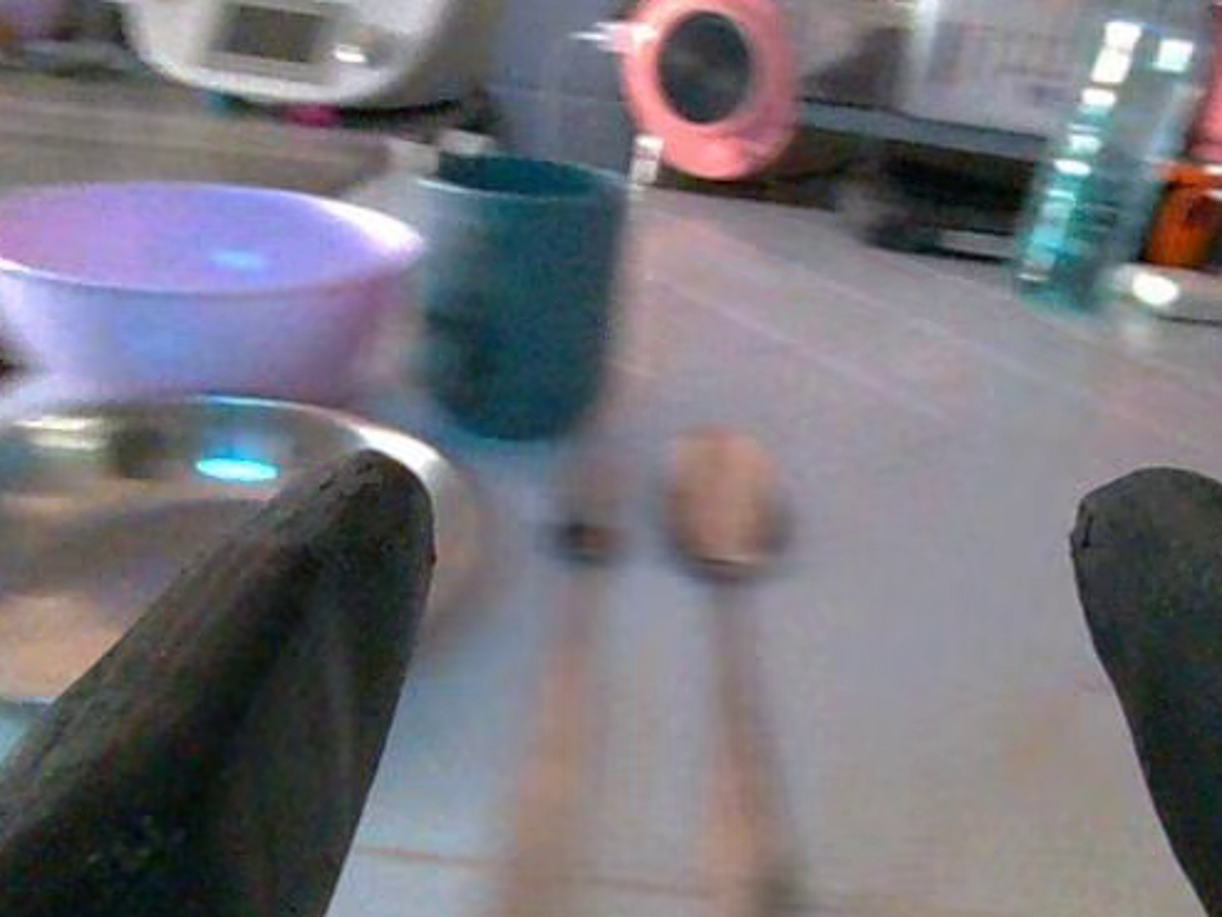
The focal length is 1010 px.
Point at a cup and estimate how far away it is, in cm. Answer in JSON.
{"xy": [541, 360], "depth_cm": 34.3}
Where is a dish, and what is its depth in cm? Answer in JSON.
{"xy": [35, 531], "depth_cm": 26.1}
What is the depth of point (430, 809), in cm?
20.3
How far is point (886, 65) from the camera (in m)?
0.793
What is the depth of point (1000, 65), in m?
0.772
